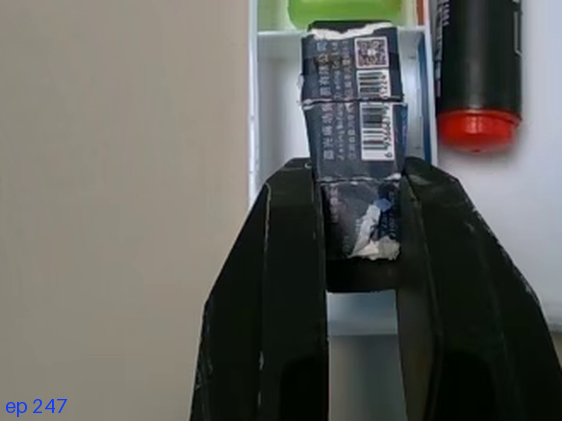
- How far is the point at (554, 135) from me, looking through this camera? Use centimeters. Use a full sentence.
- From the viewpoint of this photo, the point at (554, 135) is 14.4 cm away.
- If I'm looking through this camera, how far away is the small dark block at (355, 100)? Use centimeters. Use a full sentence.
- The camera sees the small dark block at (355, 100) at a depth of 11.1 cm.
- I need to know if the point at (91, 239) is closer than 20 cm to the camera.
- Yes
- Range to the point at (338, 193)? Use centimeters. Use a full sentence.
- The point at (338, 193) appears at a camera distance of 11.0 cm.
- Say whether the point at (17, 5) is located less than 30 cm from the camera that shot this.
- Yes
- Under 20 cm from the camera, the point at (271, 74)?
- Yes
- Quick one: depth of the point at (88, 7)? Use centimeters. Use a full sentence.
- From the lens, the point at (88, 7) is about 16.1 cm away.
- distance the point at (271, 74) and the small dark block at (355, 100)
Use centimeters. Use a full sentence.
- Between the point at (271, 74) and the small dark block at (355, 100), the distance is 4.4 cm.
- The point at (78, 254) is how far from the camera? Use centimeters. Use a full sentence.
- The image puts the point at (78, 254) at a depth of 15.4 cm.
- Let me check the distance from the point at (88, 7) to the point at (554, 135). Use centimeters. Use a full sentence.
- The 3D distance between the point at (88, 7) and the point at (554, 135) comes to 11.3 cm.
